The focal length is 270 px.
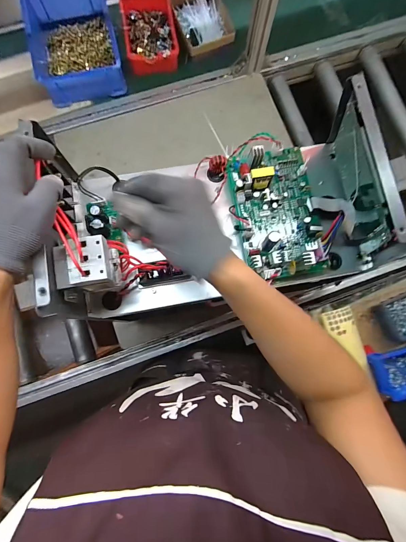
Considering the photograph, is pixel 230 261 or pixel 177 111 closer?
pixel 230 261

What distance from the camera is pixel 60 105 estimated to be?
0.761 m

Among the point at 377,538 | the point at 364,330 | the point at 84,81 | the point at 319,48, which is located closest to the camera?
the point at 377,538

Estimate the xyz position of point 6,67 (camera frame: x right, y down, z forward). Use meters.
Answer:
(-0.549, -0.563, 0.791)

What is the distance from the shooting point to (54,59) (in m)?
0.767

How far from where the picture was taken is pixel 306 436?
0.224 m

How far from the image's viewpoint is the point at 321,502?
0.573 feet

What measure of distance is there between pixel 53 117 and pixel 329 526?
3.119ft

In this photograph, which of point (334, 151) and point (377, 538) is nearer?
point (377, 538)

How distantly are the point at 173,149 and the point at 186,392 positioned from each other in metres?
0.687

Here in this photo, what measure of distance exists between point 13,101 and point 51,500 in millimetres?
940

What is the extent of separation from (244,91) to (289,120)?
5.76 inches

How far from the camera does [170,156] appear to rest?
772 mm

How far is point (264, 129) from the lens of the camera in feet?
2.458

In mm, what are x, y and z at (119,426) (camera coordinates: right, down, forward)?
(-74, 137, 228)

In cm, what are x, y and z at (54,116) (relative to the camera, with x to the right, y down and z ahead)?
(-39.9, -40.9, 75.3)

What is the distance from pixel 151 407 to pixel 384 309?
0.586m

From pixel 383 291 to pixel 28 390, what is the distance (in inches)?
34.17

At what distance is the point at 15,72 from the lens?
78.4 centimetres

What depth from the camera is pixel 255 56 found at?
0.748 m

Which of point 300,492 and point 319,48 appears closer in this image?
point 300,492

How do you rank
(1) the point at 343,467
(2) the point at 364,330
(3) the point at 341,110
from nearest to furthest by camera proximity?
1. (1) the point at 343,467
2. (3) the point at 341,110
3. (2) the point at 364,330

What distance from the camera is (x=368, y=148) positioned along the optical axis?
341 mm
